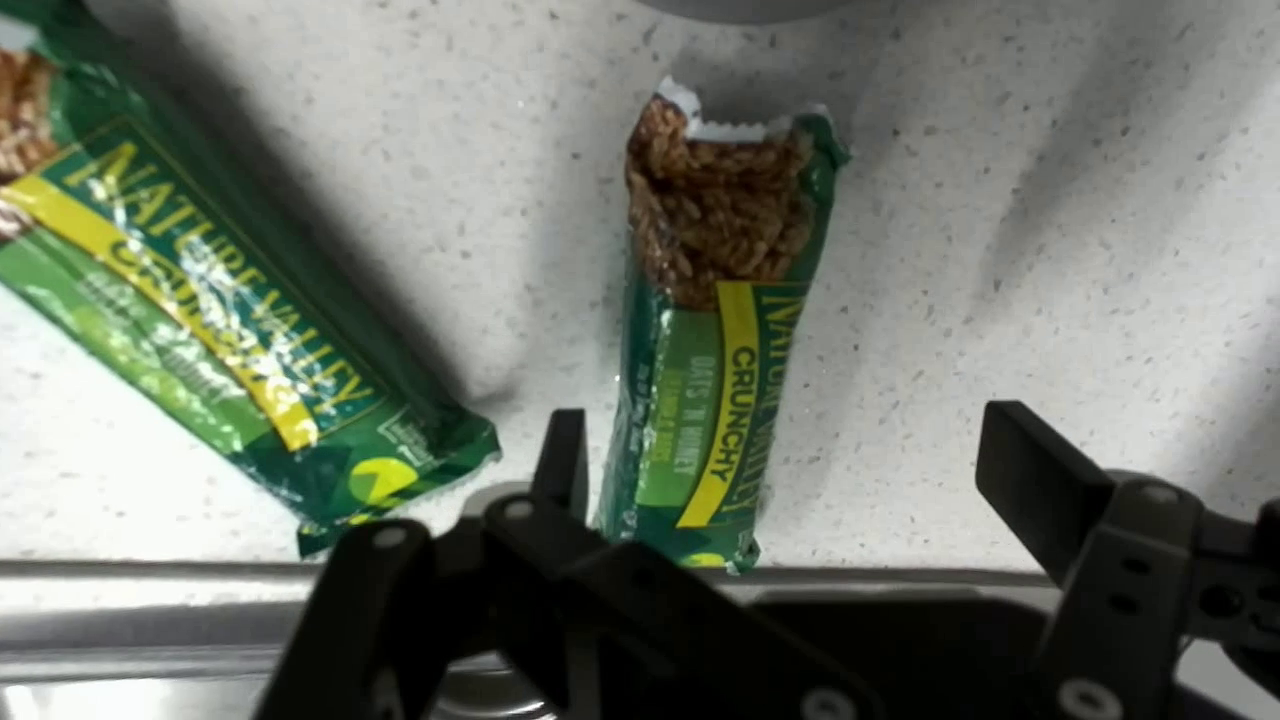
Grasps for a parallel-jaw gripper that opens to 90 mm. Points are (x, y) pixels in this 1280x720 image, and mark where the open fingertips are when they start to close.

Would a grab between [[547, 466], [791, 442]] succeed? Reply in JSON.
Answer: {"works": true}

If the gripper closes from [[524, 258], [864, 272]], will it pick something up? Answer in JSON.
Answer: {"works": true}

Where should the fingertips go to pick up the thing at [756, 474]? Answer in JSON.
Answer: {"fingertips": [[569, 334], [802, 344]]}

